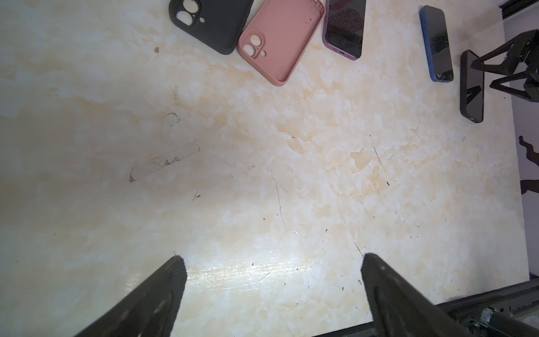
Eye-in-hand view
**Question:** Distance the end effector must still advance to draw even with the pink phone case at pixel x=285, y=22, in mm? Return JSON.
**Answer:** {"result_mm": 251}

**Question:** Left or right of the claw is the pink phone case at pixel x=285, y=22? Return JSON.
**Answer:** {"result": "right"}

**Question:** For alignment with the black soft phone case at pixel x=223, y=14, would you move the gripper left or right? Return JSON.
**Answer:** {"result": "left"}

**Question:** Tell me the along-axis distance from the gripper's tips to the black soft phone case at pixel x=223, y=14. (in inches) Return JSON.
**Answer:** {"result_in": 8.4}

